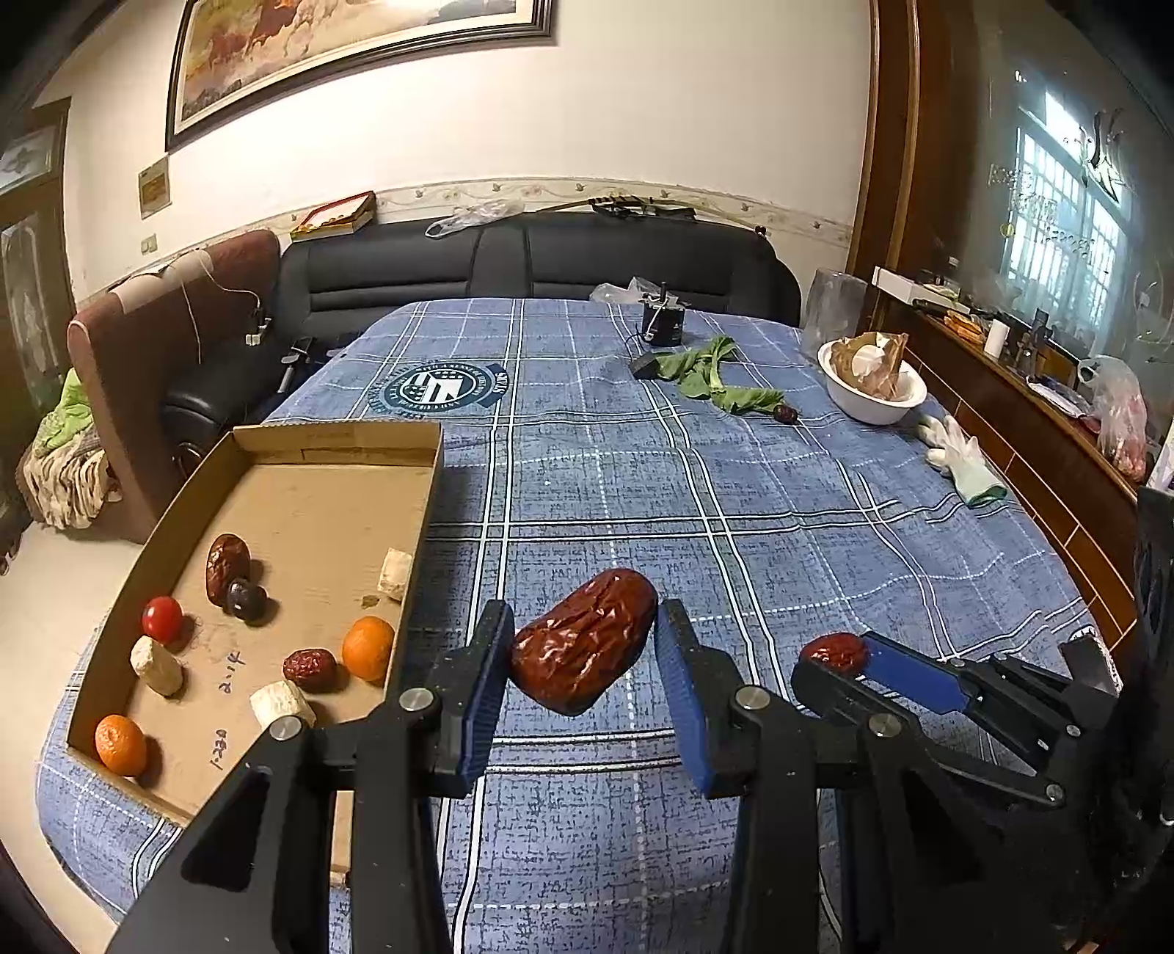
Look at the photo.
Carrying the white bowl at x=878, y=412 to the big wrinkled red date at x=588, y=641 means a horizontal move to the left in the frame.
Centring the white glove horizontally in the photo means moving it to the left.
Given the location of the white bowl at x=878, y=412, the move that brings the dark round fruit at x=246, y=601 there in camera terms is 0.53 m right, 0.15 m up and 0.23 m forward.
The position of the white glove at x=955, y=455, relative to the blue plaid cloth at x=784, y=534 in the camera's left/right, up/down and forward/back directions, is 0.26 m right, 0.07 m up and 0.06 m forward.
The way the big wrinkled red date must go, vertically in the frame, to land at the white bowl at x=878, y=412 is up.
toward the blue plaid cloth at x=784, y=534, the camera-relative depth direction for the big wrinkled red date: farther
